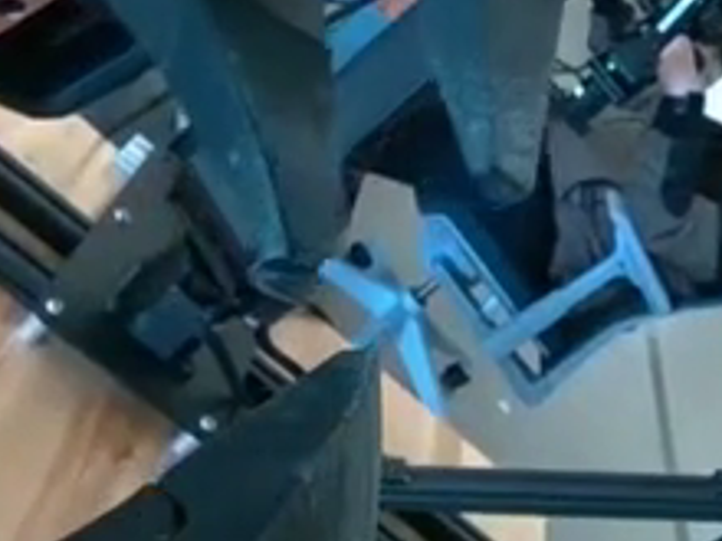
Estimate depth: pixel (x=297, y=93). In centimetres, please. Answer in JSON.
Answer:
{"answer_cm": 16.9}
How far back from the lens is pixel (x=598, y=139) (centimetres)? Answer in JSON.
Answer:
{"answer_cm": 207.0}
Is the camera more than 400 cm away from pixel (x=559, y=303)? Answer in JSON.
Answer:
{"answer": false}
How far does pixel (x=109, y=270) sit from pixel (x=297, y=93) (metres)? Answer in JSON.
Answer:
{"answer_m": 0.500}
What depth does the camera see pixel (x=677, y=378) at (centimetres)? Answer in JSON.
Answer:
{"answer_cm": 372.9}
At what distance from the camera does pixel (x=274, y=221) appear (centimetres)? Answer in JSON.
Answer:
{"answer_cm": 14.7}
